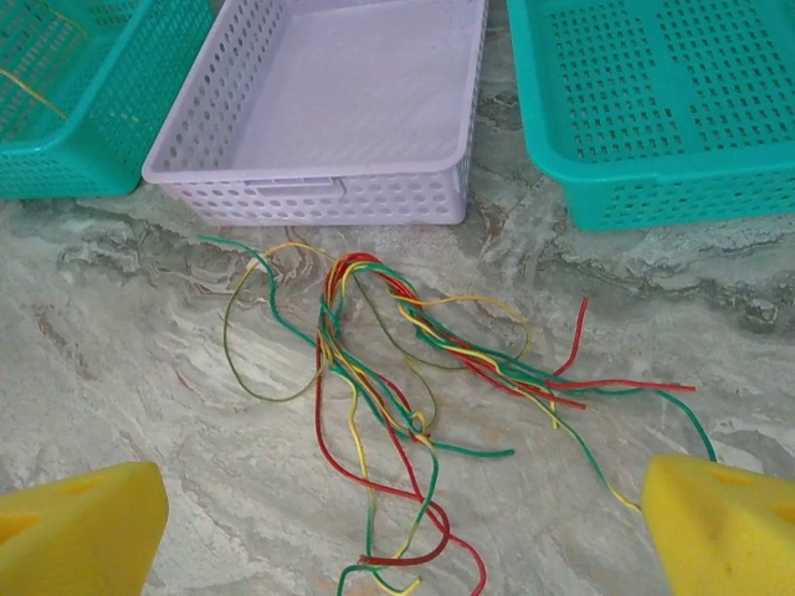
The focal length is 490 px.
(1) How far is the teal basket at (658, 104) from my fingertips (cm)?
Solution: The straight-line distance between the gripper tips and the teal basket at (658, 104) is 41.7 centimeters.
